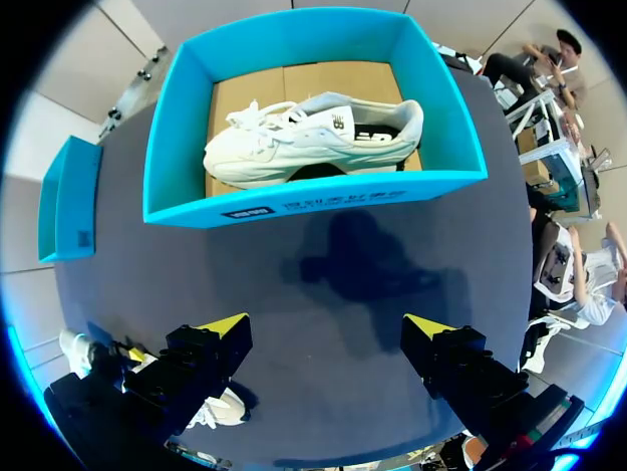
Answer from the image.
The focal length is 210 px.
**Question:** The spot at pixel 239,260 — depth? Answer in millimetres. Roughly is fine. Leave out the unit.
**Answer:** 308

**Question:** Find which of the spot at pixel 409,129 and the spot at pixel 345,93 lies farther from the camera.
**Answer:** spot at pixel 345,93

**Question:** Checking: how far is the spot at pixel 168,296 from my camera right now? Answer in millimetres. Roughly is fine. Leave out the unit.
**Answer:** 313

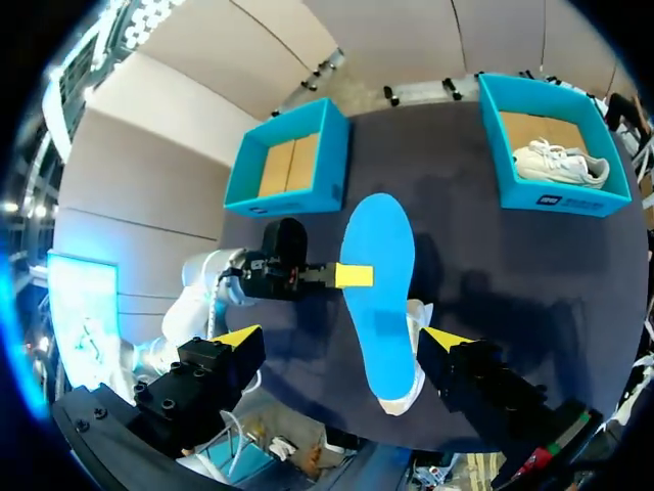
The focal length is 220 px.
**Question:** The spot at pixel 241,112 — depth? Answer in millimetres. Roughly is fine. Leave out the unit.
**Answer:** 1667

**Question:** Find which of the spot at pixel 334,209 and the spot at pixel 511,250 lies farther from the camera.
**Answer:** spot at pixel 334,209

**Question:** Checking: how far is the spot at pixel 272,229 from my camera right now? Answer in millimetres. Roughly is fine. Leave out the unit.
**Answer:** 279

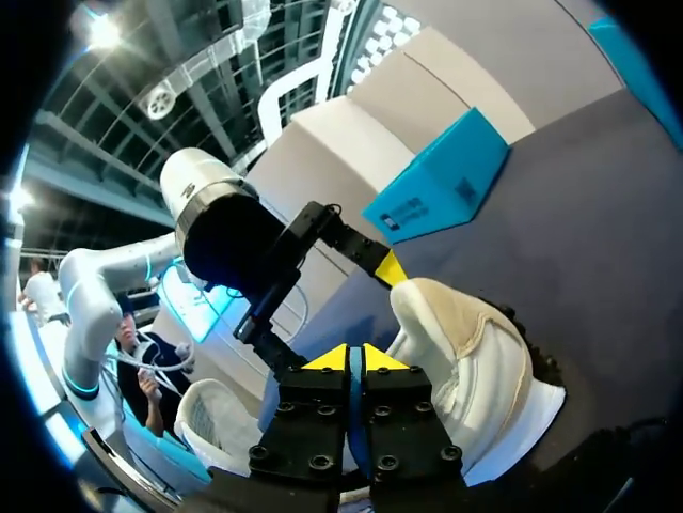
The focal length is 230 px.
**Question:** The spot at pixel 502,109 — depth? Answer in millimetres. Roughly is fine. Leave out the unit.
**Answer:** 1489

**Question:** Find which of the spot at pixel 470,201 and the spot at pixel 439,129 lies farther from the camera.
**Answer:** spot at pixel 439,129

**Question:** Checking: how far is the spot at pixel 498,283 from my camera right now? Answer in millimetres. Roughly is fine. Leave out the unit.
**Answer:** 207

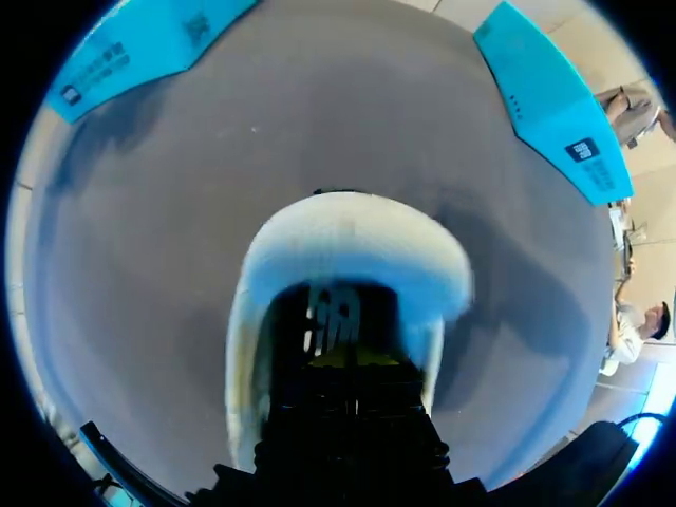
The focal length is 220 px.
**Question:** The spot at pixel 523,308 — depth? Answer in millimetres. Roughly is fine. Leave out the unit.
**Answer:** 186

**Question:** Find which of the spot at pixel 174,335 and the spot at pixel 527,242 lies farther from the camera.
**Answer:** spot at pixel 527,242

**Question:** Checking: how far is the spot at pixel 483,369 from my camera right now? Answer in millimetres. Roughly is fine. Leave out the unit.
**Answer:** 171

